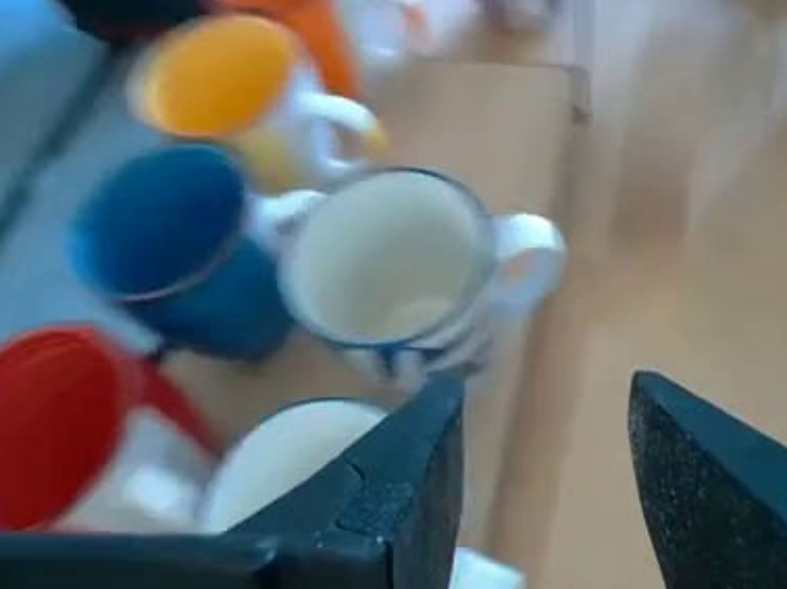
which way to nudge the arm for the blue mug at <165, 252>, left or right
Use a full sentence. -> To reach the blue mug at <165, 252>, the hand has to go left.
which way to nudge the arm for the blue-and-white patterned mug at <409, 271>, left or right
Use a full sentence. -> To reach the blue-and-white patterned mug at <409, 271>, the hand has to go left.
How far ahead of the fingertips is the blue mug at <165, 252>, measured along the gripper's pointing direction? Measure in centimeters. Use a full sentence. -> Only counting the approach direction, the blue mug at <165, 252> is forward of the fingertip plane by 22.9 cm.
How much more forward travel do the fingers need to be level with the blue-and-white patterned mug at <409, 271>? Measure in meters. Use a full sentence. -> Depth-wise, along the approach, the blue-and-white patterned mug at <409, 271> lies in front of the fingers by 0.175 m.
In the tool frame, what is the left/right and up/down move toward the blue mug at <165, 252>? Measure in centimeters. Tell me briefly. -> Move 17.3 cm left and 4.9 cm down.
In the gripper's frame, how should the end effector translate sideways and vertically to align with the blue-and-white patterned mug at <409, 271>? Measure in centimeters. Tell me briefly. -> Shift 4.2 cm left and 4.0 cm down.
